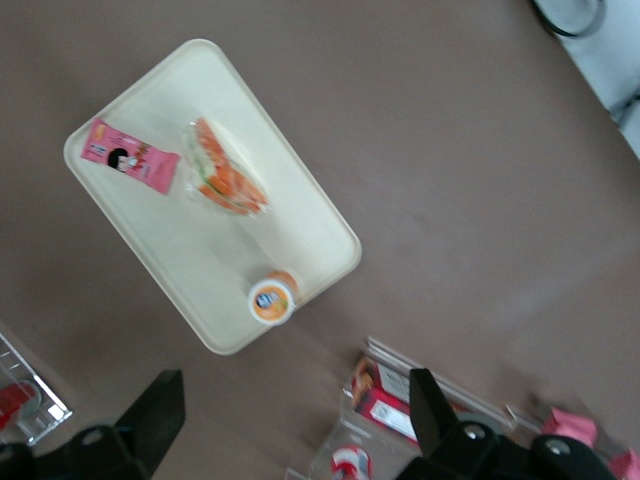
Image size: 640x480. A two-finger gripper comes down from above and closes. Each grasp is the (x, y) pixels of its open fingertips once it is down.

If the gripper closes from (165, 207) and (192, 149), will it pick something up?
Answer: No

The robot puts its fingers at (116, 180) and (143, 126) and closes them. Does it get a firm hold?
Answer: Yes

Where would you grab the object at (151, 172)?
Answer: [[126, 179], [145, 133]]

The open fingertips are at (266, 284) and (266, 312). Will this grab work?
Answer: No

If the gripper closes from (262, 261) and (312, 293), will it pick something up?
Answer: No

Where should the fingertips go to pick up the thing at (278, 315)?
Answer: [[249, 281], [298, 313]]

